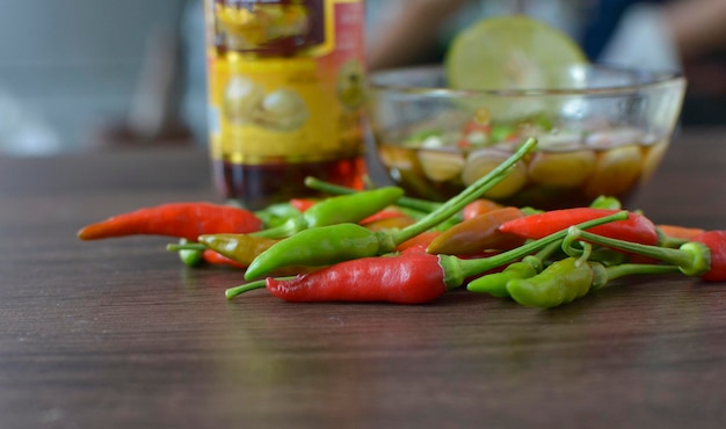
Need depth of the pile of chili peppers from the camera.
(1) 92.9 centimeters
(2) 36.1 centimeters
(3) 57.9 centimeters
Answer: 2
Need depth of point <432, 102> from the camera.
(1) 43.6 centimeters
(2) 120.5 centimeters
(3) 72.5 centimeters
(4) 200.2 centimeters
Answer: 1
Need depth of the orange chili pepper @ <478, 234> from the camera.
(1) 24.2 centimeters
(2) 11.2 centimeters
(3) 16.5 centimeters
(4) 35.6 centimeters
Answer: 4
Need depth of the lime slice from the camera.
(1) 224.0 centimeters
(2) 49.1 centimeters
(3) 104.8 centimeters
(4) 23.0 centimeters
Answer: 2
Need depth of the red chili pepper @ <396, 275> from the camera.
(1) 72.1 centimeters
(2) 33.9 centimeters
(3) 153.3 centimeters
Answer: 2
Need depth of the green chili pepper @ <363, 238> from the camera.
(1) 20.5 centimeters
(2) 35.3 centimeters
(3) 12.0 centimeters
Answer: 2
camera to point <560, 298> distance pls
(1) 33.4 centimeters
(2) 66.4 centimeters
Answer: 1
